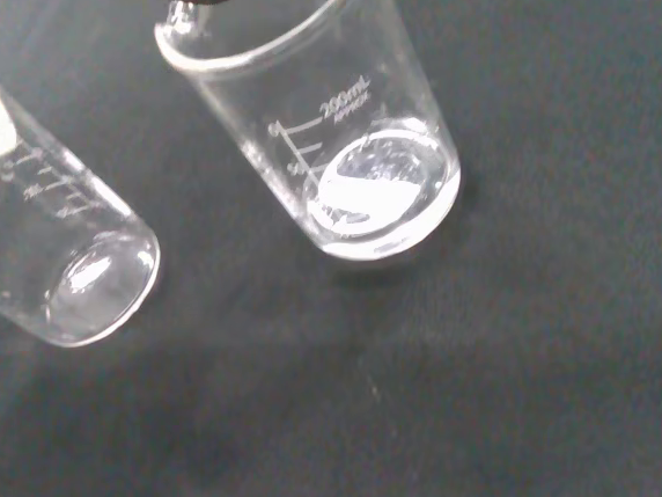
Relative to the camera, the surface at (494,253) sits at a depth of 23.2 cm.
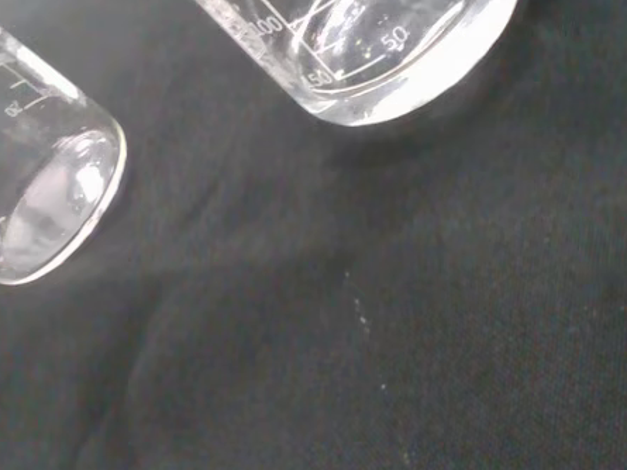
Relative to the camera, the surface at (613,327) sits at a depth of 13.4 cm.
